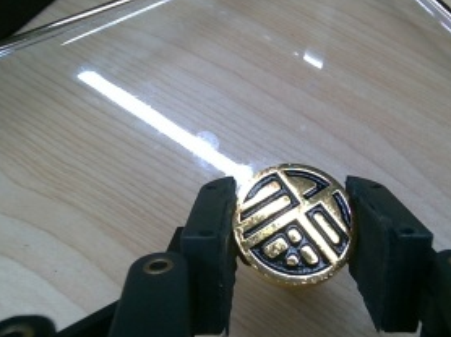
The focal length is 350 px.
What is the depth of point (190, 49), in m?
0.167
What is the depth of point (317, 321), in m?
0.123
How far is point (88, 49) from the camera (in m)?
0.166
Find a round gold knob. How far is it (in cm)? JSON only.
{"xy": [292, 224], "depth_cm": 8.8}
